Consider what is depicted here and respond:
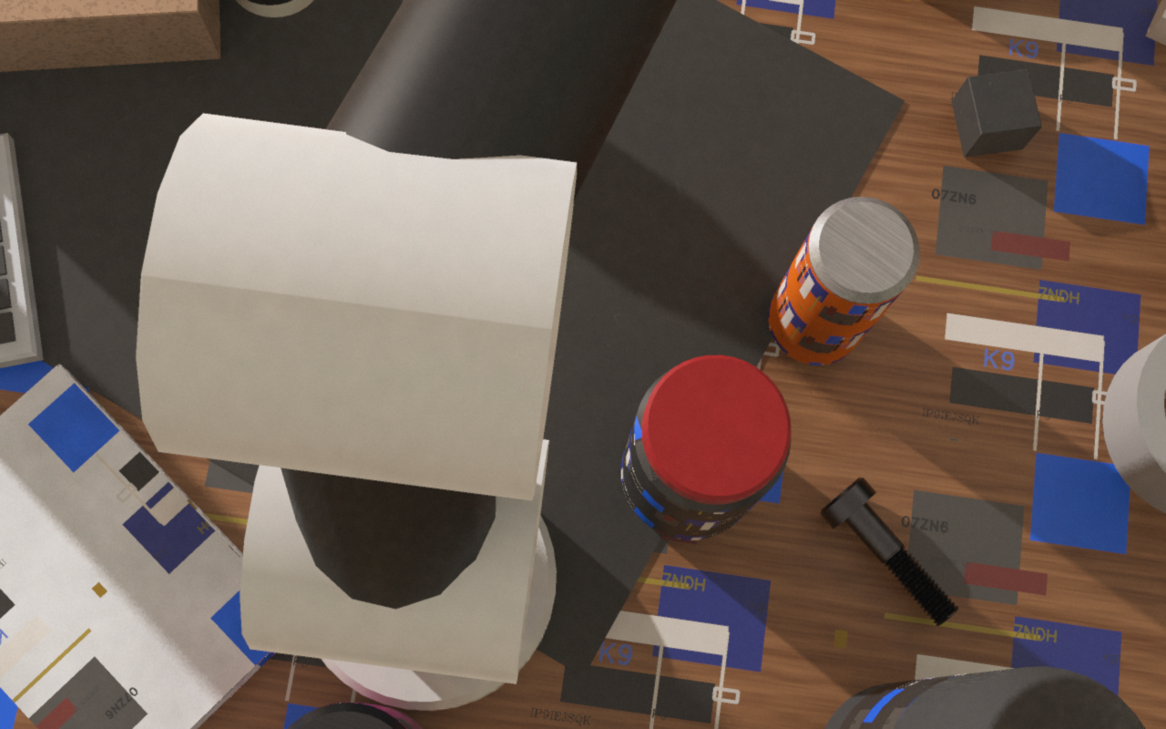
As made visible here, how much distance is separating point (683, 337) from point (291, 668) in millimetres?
275

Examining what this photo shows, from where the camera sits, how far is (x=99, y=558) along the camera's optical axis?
78.0 centimetres

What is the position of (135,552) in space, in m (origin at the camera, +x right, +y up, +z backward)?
(-0.232, -0.098, -0.781)

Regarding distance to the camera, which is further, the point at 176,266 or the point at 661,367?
the point at 661,367

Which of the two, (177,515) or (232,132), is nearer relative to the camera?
(232,132)

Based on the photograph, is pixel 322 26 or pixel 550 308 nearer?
pixel 550 308

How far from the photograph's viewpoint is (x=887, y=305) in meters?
0.726

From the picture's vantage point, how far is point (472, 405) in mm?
404

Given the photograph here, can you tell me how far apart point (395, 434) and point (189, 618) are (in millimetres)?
407

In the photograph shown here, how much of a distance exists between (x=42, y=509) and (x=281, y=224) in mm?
446

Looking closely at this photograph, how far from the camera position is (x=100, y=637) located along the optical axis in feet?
2.527

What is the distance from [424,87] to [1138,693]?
560 mm

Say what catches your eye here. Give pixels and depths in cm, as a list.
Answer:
- block (996, 113): 83.7 cm
- jar (705, 446): 68.6 cm

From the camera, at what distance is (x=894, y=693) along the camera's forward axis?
69.9cm

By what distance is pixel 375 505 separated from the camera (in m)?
0.484

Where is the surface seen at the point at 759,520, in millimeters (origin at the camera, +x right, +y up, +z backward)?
(95, -85, -815)

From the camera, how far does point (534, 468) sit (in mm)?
416

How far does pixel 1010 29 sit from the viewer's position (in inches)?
34.94
